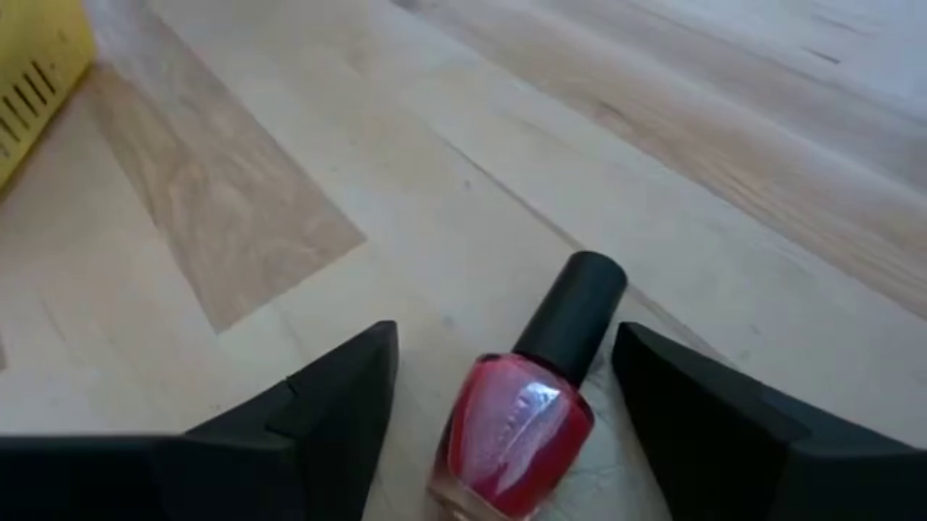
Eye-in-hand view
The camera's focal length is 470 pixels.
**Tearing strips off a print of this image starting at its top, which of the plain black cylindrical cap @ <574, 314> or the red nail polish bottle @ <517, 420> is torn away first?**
the plain black cylindrical cap

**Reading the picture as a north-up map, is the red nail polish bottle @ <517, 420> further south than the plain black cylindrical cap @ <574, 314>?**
yes

